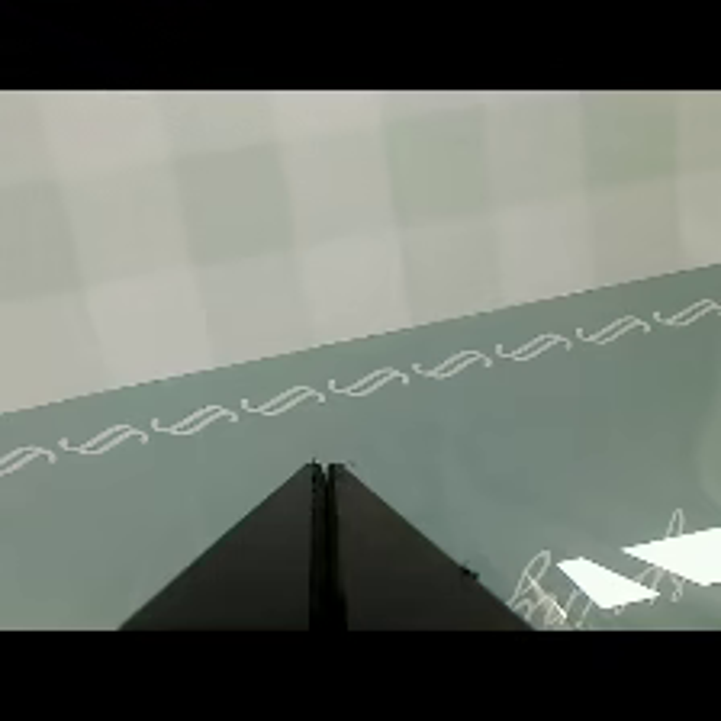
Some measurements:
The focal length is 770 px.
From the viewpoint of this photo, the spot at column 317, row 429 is 313 mm away.
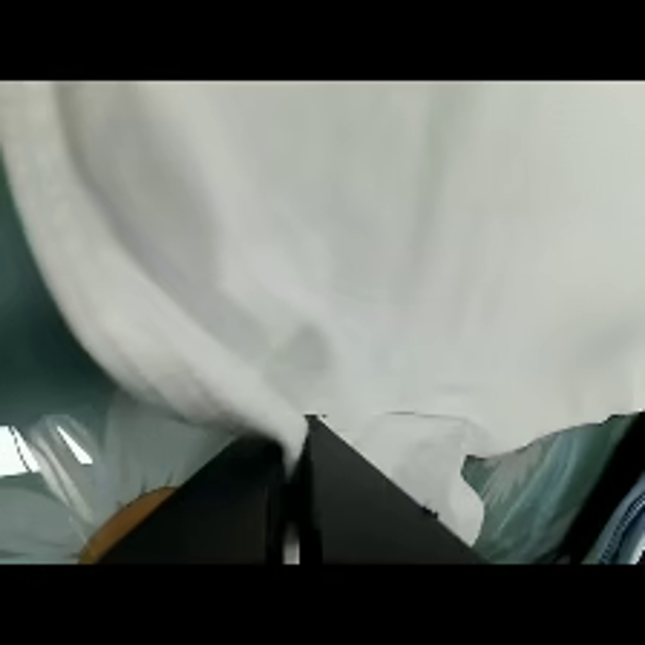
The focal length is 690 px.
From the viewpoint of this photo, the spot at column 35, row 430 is 149 mm away.
